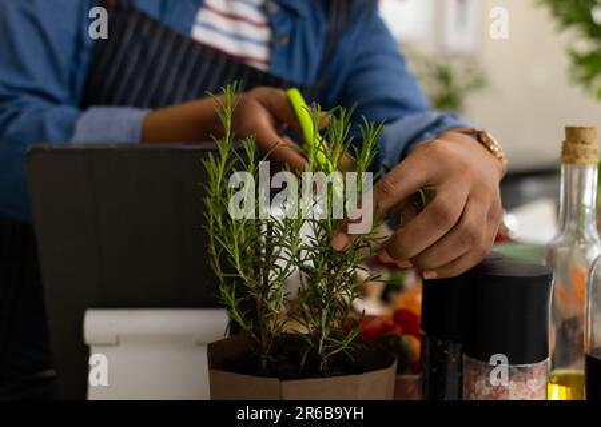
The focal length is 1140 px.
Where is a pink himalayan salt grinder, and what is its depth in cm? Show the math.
Pixel: (508, 332)
Edges: (501, 399), (513, 262)
Apparent size = sqrt((513 - 501)^2 + (399 - 262)^2) = 138 px
Actual size: about 9.3 cm
Distance from the camera = focal length * actual size / apparent size = 1140 * 9.3 / 138 = 76.8 cm
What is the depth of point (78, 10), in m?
1.086
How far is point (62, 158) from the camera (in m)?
0.787
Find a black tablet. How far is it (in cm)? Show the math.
Pixel: (116, 238)
Edges: (60, 395), (148, 147)
Apparent size = sqrt((148 - 60)^2 + (395 - 147)^2) = 263 px
Actual size: about 18.6 cm
Distance from the camera = focal length * actual size / apparent size = 1140 * 18.6 / 263 = 80.6 cm
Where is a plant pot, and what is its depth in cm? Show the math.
Pixel: (297, 387)
Edges: (210, 374), (394, 384)
Apparent size = sqrt((394 - 210)^2 + (384 - 374)^2) = 184 px
Actual size: about 11.4 cm
Distance from the camera = focal length * actual size / apparent size = 1140 * 11.4 / 184 = 70.6 cm
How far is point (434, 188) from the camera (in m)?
0.754
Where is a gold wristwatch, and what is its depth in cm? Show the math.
Pixel: (488, 144)
Edges: (460, 128), (506, 160)
Apparent size = sqrt((506 - 460)^2 + (160 - 128)^2) = 56 px
Actual size: about 4.1 cm
Distance from the camera = focal length * actual size / apparent size = 1140 * 4.1 / 56 = 83.5 cm
